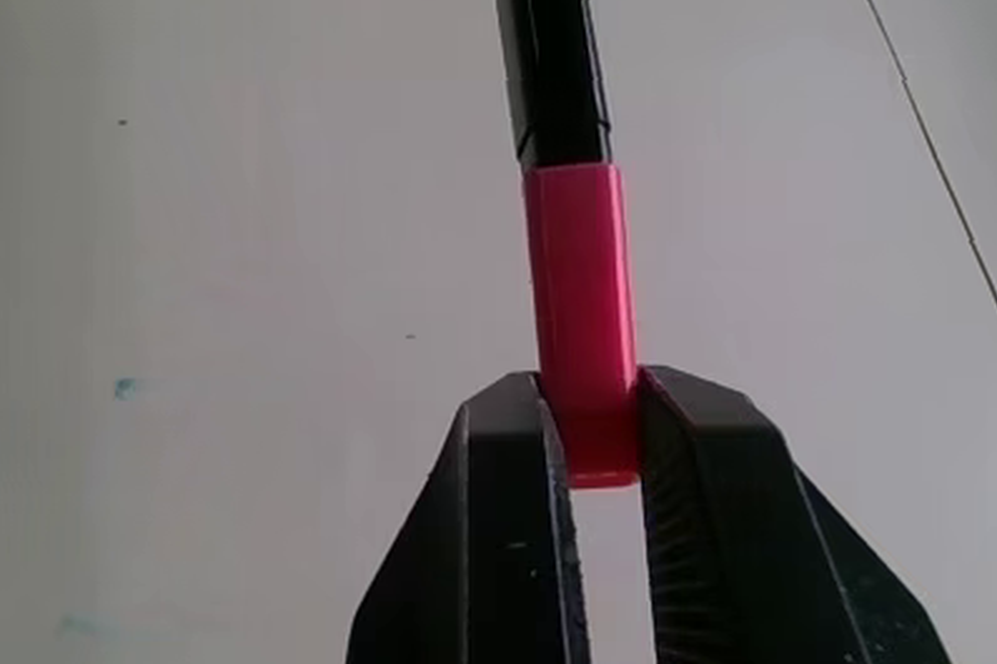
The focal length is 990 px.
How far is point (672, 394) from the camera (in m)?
0.088
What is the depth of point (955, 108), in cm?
29.5
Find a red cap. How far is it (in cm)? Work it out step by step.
Position in the image: (579, 314)
Opposite edges: (571, 166), (599, 486)
Apparent size = √((599 − 571)² + (486 − 166)²) = 321 px
True size ≈ 3.3 cm
Depth = focal length × true size / apparent size = 990 × 3.3 / 321 = 10.2 cm
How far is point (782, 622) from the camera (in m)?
0.062
